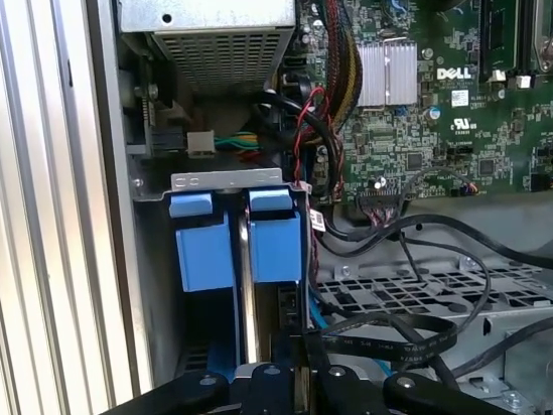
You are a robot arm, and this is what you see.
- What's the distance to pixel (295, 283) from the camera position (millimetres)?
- about 173 millimetres
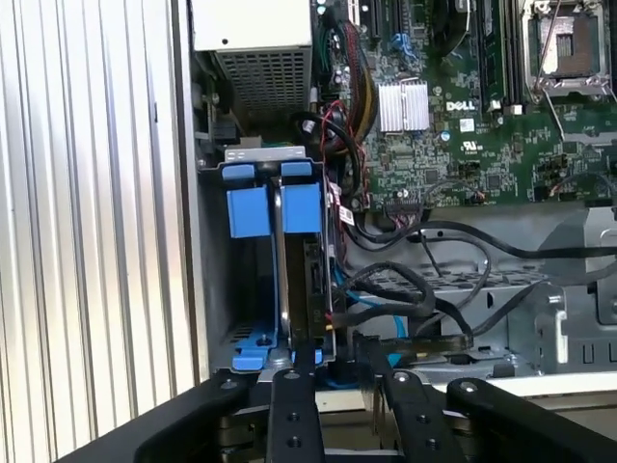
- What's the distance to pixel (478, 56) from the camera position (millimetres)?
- about 351 millimetres
